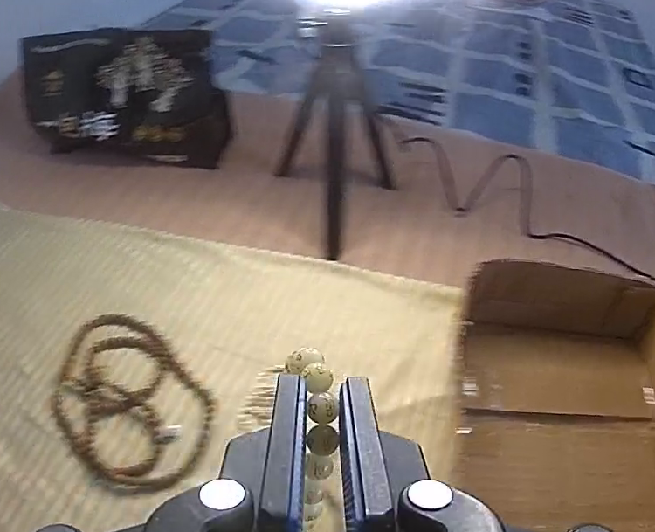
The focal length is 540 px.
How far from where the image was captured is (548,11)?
1077mm

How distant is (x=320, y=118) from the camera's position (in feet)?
2.018

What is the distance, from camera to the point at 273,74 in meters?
0.706

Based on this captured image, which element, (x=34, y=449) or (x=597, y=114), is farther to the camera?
(x=597, y=114)

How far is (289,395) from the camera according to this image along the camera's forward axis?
11.4 centimetres

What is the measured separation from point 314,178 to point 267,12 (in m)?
0.563

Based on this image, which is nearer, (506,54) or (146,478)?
(146,478)

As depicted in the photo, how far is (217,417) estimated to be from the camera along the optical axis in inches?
13.13

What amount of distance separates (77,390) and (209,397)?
0.311 ft

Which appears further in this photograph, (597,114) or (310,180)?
(597,114)

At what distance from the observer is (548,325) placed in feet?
1.254

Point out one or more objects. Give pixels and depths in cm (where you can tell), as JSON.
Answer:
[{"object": "tripod", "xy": [335, 132], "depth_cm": 41.8}, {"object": "black printed bag", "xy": [126, 97], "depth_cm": 48.9}, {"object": "cream bead bracelet", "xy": [318, 411]}, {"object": "long brown bead necklace", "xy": [126, 420]}, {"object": "cardboard box", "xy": [571, 411], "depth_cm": 33.4}]

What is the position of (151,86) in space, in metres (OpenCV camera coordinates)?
(-0.171, -0.175, 0.484)

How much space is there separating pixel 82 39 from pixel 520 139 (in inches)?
20.34

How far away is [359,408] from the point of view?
11.0cm

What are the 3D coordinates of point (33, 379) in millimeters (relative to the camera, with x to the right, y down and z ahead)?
(-211, 83, 341)

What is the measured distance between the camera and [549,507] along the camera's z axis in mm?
287

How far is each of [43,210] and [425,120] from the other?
45.5 cm
